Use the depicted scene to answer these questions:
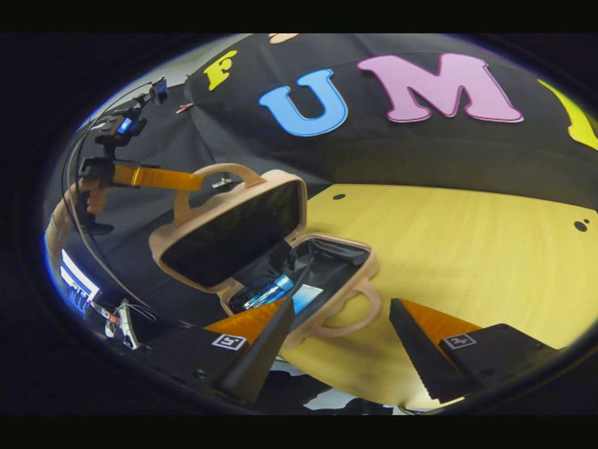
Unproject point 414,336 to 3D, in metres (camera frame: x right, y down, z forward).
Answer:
(0.063, 0.073, 0.073)

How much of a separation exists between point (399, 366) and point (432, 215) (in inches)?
17.48

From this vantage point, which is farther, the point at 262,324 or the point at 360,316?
the point at 360,316

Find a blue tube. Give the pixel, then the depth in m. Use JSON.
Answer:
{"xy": [266, 294], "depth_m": 0.400}

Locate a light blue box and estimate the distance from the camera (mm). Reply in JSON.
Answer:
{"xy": [309, 291], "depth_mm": 389}

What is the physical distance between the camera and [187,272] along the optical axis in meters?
0.301

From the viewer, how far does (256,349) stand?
7.2cm

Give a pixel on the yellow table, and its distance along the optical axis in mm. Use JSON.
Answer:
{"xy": [466, 249], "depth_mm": 285}

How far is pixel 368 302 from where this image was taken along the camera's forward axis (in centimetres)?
31.8

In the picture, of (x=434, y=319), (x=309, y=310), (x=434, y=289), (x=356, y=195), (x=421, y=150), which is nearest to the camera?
(x=434, y=319)

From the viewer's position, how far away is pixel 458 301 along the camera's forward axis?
0.212m

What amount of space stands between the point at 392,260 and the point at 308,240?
0.223m

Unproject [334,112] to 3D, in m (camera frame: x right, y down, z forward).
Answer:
(0.090, -0.420, 0.499)

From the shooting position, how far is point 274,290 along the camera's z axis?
40.7cm

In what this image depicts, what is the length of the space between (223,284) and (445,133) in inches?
27.80

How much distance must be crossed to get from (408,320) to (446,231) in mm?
399

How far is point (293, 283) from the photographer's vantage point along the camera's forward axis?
16.62 inches

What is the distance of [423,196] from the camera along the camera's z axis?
0.511 meters

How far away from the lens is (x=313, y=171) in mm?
805

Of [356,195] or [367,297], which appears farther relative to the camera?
[356,195]
